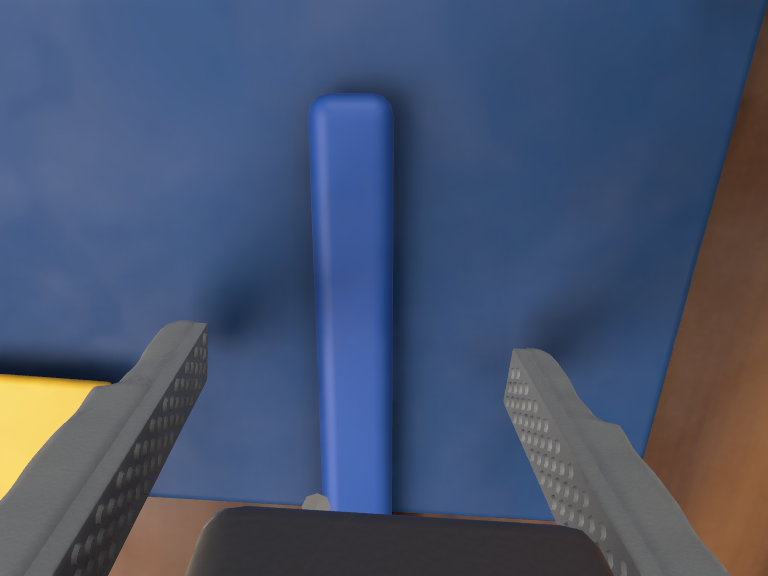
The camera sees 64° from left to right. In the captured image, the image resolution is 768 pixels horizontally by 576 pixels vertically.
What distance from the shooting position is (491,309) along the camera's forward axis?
17.6 cm

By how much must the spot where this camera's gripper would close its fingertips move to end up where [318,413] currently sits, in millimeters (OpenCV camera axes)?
(-13, 17, 17)

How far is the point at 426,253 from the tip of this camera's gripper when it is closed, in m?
0.035

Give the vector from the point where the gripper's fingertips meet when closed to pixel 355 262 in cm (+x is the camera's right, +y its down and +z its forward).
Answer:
(-0.1, -2.7, -0.9)

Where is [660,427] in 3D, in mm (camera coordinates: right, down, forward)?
(89, 45, 200)

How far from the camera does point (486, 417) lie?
0.613ft

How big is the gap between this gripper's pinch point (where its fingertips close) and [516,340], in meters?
0.046

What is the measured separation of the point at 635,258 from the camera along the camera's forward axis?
0.172m

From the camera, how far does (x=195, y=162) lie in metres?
0.159

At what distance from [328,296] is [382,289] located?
0.047 feet

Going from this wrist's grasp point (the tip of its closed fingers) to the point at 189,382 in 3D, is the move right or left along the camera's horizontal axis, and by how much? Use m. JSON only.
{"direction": "left", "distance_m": 0.039}

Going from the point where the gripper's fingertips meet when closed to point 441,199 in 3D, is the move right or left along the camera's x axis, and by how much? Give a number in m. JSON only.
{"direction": "right", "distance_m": 0.022}

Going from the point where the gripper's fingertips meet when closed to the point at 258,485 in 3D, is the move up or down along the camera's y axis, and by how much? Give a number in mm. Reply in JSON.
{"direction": "down", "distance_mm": 41}

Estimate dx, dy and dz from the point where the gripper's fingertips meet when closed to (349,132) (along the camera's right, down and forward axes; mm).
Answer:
(-2, -57, -20)

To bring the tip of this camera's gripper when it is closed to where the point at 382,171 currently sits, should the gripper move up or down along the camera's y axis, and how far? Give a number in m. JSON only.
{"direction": "up", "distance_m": 0.049}

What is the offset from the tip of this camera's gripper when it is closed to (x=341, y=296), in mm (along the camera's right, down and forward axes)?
(-5, -18, -6)

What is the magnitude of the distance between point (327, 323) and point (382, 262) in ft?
0.072

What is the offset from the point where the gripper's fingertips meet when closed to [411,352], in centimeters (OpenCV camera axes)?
(1.4, -0.2, 1.2)

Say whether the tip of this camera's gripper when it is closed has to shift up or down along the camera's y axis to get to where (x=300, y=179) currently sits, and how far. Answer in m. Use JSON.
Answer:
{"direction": "up", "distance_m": 0.049}

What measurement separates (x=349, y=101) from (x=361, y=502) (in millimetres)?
113
